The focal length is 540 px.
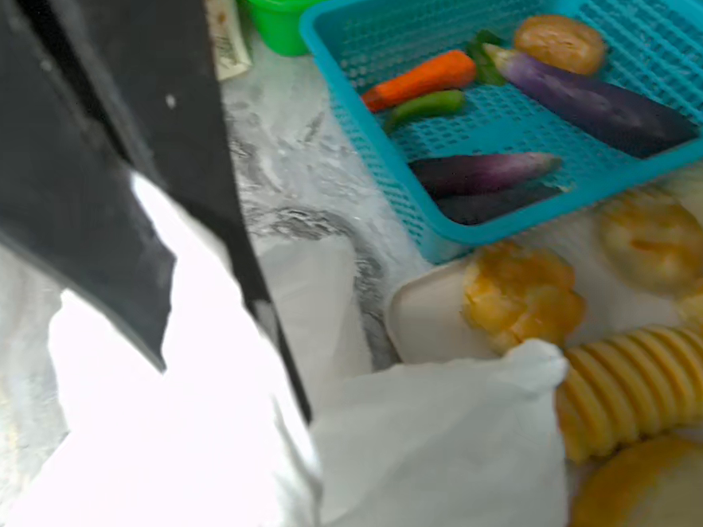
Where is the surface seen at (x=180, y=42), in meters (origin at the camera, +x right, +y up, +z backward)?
(-0.020, 0.024, -0.057)

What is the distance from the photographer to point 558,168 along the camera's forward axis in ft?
1.831

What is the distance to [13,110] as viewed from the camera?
0.046 m

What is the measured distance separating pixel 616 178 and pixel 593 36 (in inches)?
9.02

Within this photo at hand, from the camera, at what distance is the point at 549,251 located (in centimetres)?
46.1

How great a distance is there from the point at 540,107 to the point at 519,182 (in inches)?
4.68

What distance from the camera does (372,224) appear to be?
0.506 metres

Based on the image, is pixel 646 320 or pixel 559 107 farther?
pixel 559 107

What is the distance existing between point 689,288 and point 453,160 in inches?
7.80

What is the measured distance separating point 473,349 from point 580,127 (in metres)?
0.259

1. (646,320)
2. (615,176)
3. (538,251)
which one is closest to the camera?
(615,176)

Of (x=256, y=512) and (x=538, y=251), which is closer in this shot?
(x=256, y=512)

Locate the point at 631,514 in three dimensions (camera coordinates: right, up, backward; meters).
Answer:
(0.154, -0.132, -0.379)

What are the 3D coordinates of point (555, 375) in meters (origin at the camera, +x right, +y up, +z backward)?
(0.052, -0.026, -0.165)

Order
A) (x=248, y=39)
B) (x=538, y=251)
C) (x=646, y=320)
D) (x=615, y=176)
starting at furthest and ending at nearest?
1. (x=248, y=39)
2. (x=646, y=320)
3. (x=538, y=251)
4. (x=615, y=176)

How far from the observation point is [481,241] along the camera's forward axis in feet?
1.273

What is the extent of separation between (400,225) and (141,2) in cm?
46.1

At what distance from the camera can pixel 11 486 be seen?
36.3 cm

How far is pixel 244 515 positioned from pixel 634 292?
49.7 centimetres

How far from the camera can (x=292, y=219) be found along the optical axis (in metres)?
0.497

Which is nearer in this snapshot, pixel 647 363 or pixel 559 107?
pixel 647 363

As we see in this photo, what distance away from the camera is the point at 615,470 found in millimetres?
407

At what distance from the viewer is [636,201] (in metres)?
0.498
